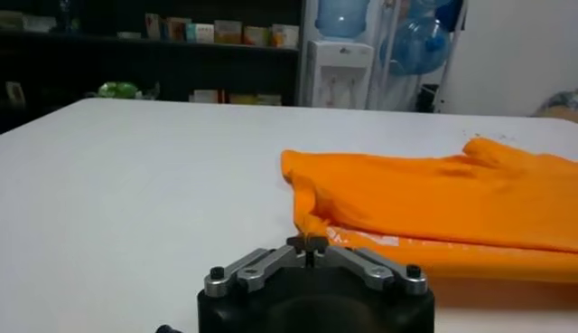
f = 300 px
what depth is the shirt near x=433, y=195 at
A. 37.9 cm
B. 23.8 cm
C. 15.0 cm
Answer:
A.
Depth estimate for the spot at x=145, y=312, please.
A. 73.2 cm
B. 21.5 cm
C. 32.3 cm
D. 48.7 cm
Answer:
B.
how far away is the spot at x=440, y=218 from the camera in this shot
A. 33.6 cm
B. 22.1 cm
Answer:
A.
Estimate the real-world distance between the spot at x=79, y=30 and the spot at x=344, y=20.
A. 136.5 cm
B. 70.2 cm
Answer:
A.
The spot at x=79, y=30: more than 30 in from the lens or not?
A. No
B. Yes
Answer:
B.
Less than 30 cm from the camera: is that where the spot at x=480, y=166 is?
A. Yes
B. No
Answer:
B.
